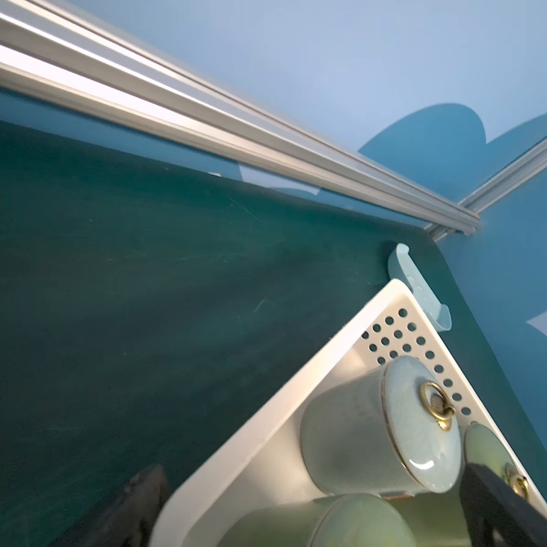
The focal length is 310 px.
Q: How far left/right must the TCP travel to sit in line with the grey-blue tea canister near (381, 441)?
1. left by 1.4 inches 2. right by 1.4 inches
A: 2.
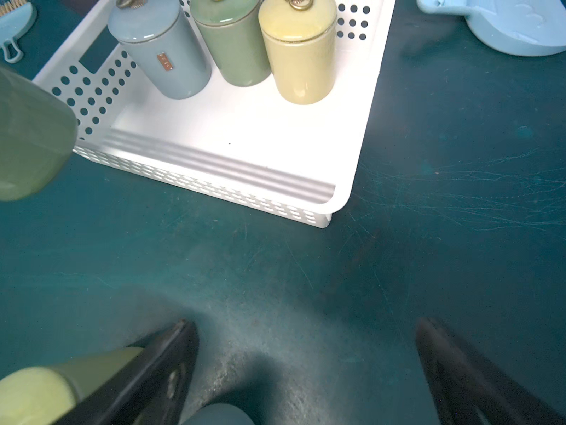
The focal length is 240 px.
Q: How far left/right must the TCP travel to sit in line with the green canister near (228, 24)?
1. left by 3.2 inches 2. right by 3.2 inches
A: 1.
